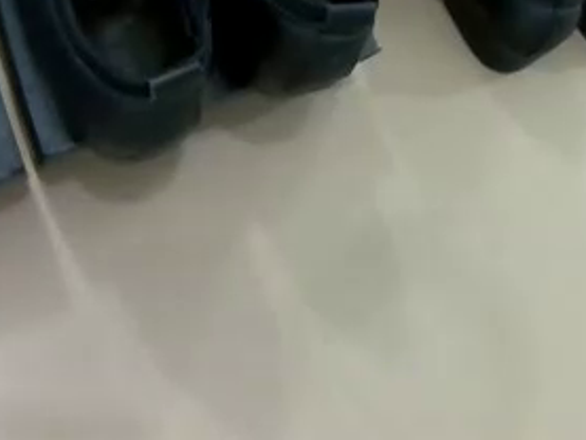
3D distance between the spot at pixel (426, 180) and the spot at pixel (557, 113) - 13 cm
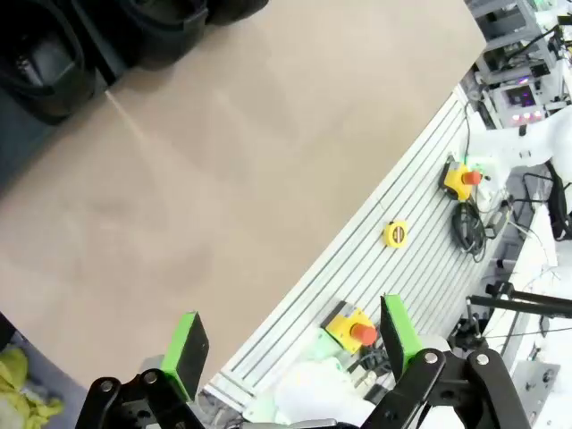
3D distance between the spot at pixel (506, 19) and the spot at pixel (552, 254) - 210 cm
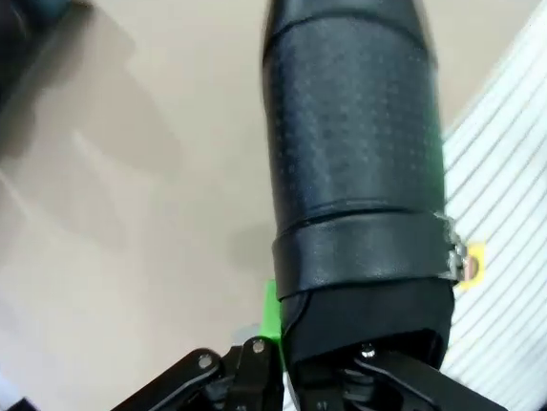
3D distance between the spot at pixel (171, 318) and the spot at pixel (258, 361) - 27 cm
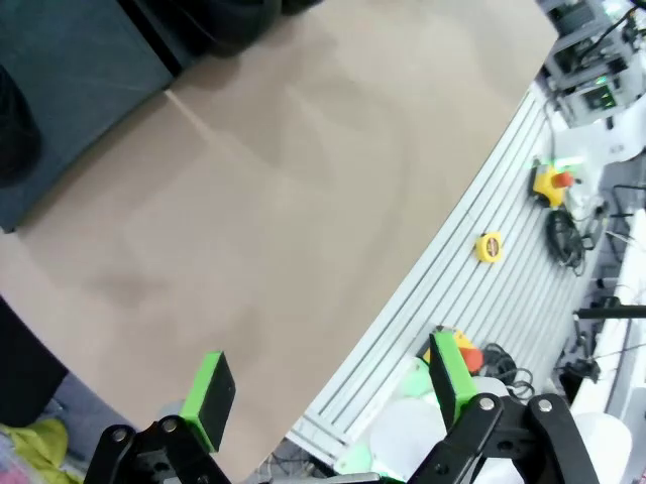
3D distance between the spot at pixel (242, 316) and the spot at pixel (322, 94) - 28 cm
